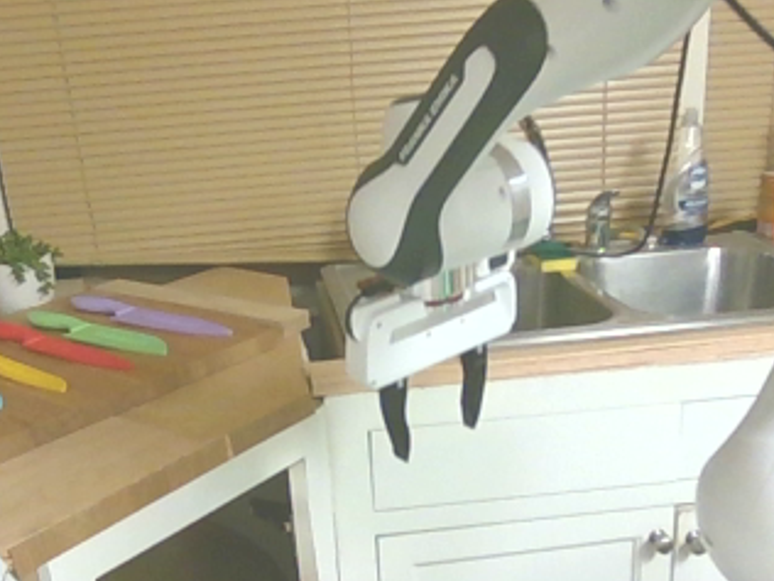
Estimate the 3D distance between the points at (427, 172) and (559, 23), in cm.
13.8
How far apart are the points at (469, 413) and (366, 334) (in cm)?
18.9
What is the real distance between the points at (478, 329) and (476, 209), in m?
0.226
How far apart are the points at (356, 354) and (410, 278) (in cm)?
14.8
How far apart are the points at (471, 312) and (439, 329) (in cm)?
4.2
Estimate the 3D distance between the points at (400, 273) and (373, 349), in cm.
14.2
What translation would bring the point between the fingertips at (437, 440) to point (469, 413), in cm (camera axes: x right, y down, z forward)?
3.4, -2.8, 0.7
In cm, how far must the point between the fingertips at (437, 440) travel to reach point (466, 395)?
5.5
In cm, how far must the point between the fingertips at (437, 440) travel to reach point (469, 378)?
7.2
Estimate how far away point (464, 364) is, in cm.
98.9
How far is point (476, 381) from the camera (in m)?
0.992
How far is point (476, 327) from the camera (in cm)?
95.6
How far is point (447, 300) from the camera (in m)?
0.906
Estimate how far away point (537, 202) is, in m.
0.778
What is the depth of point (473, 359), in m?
0.979
